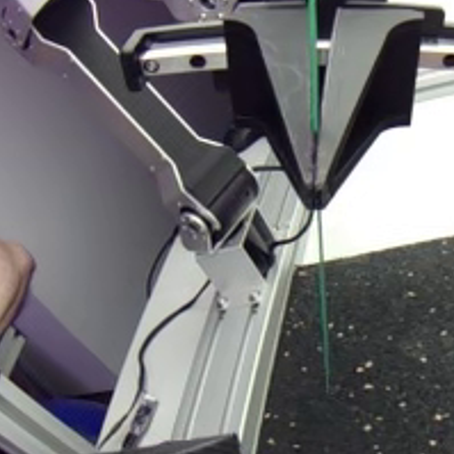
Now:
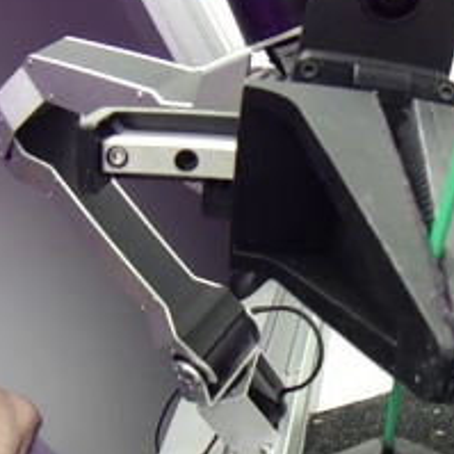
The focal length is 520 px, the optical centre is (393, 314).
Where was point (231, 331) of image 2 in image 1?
[232, 185]
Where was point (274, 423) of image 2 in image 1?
[264, 272]
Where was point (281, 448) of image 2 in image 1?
[269, 295]
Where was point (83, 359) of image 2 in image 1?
[69, 205]
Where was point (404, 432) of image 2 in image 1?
[380, 290]
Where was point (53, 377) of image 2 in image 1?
[39, 224]
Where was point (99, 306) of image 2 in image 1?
[87, 153]
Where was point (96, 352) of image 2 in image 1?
[82, 198]
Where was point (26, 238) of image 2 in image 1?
[18, 88]
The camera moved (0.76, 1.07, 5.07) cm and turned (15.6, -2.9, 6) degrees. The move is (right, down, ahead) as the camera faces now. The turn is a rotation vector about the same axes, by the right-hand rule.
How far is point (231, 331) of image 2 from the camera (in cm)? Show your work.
In image 1: (232, 185)
Lens distortion: too large to triangulate
Estimated depth ~ 41.2 cm
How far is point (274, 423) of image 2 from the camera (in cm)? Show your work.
In image 1: (264, 272)
Lens distortion: small
With the camera's turn undone = (264, 272) rotated by (-15.6, 2.9, -6) degrees = (293, 427)
Parallax in x = 293 - 274 = 19 px
Pixels from centre = 293 - 393 = -100 px
Depth = (focal length * move right - pixels from centre * move ahead) / parallax = (520 * 0.76 - (-100) * 5.07) / 19 = (395.2 - (-507)) / 19 = 902.2 / 19 = 47.5 cm
